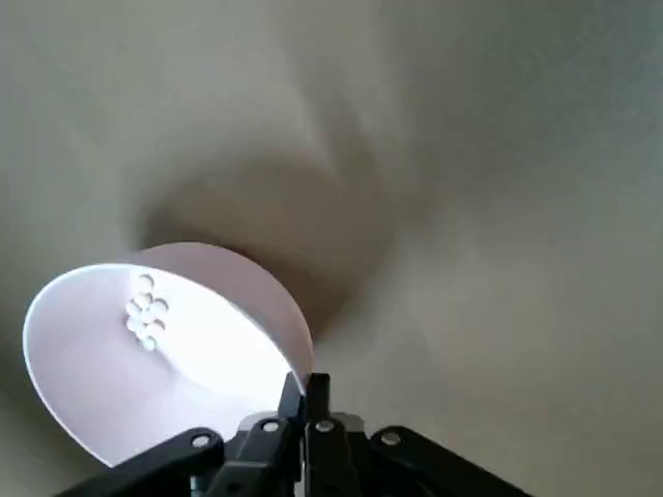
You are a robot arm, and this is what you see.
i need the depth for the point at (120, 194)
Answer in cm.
~18.2 centimeters
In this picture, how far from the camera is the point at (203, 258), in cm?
~14.5 centimeters
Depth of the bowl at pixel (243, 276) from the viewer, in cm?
~14.6 centimeters
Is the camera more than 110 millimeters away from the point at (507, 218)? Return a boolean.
True
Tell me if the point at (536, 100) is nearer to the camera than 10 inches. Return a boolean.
True
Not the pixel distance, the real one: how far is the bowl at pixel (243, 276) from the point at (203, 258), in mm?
~16 millimeters
